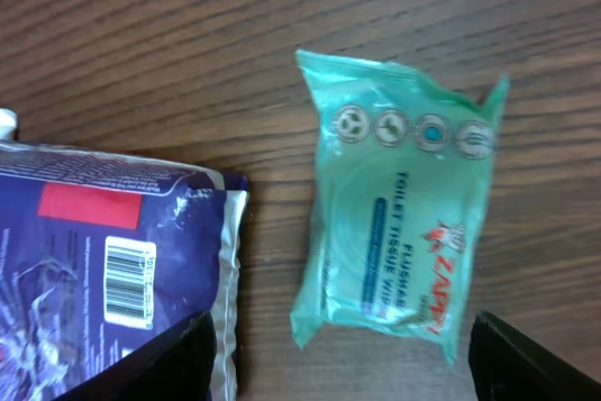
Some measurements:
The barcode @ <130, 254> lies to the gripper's left.
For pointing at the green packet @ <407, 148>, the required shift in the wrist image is up.
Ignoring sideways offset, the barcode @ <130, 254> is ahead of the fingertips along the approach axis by 1.4 in.
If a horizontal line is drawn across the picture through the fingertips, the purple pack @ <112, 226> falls above it.
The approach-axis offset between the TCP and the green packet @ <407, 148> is 2.4 in.
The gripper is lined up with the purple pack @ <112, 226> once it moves 3.1 in left and 0.4 in up.
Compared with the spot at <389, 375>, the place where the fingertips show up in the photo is higher.
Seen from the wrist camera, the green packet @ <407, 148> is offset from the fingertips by 1.0 in right.
